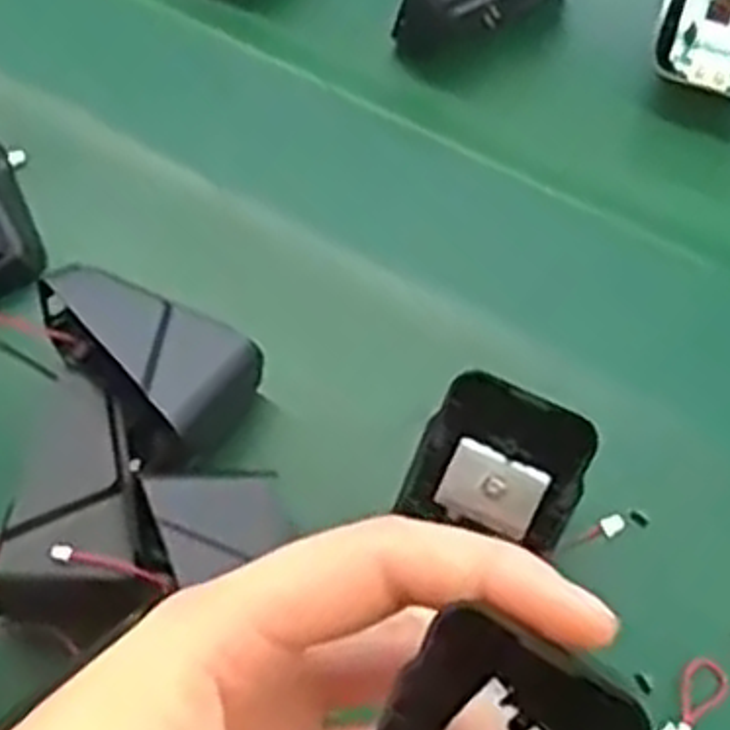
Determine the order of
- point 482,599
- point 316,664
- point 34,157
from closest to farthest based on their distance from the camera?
point 482,599 → point 316,664 → point 34,157

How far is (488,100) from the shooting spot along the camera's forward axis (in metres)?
0.441

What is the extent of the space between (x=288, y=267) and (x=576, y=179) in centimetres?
10.9

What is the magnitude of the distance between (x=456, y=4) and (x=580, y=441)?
159 mm

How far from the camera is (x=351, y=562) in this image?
229 mm

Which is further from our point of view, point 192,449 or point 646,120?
point 646,120

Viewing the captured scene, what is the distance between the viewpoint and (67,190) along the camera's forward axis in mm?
420

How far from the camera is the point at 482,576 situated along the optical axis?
0.726 feet

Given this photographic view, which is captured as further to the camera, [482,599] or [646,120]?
[646,120]

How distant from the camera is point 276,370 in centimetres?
43.1

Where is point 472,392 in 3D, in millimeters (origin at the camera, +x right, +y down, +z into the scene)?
(30, 7, 336)

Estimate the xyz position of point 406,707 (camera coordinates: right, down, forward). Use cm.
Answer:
(0.8, 6.3, 22.7)

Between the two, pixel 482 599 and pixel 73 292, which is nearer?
pixel 482 599

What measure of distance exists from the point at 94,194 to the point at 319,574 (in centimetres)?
23.4

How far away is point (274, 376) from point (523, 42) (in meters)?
0.152

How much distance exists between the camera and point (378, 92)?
1.434 feet

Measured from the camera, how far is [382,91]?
1.436ft

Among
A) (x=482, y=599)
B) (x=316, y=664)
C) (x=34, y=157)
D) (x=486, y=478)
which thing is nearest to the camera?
(x=482, y=599)

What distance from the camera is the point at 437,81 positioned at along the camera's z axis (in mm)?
440

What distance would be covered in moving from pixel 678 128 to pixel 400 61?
0.103m

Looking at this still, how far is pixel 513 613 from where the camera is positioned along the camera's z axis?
219 mm

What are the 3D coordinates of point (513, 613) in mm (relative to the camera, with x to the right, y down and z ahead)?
(27, 44, 219)
